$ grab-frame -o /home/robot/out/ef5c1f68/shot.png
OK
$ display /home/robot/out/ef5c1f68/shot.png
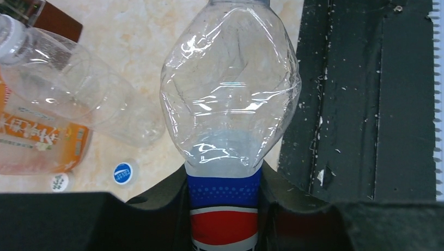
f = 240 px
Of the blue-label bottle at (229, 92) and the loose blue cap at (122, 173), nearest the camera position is the blue-label bottle.
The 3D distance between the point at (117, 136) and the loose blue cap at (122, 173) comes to two inches.
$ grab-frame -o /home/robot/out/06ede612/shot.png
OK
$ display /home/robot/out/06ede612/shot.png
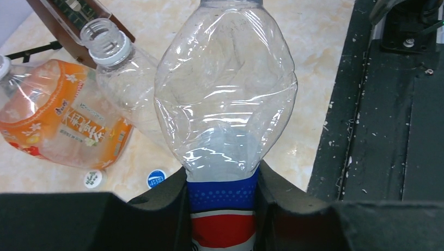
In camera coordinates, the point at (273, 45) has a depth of four inches.
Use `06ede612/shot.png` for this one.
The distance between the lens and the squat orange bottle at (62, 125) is ten inches.
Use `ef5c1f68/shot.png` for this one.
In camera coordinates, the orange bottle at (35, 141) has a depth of eleven inches.
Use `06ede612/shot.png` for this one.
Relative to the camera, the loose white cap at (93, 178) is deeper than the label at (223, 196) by ten inches.
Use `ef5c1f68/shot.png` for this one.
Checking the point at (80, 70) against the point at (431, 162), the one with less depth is the point at (80, 70).
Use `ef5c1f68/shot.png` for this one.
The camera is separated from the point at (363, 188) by ten inches.
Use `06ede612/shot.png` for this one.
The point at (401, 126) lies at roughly twelve inches from the camera.
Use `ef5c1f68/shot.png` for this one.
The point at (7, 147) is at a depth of ten inches.
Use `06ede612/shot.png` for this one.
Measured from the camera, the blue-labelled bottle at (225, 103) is four inches away.
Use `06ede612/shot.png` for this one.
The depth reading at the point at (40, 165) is fifteen inches.
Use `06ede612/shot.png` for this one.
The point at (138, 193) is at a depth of thirteen inches.
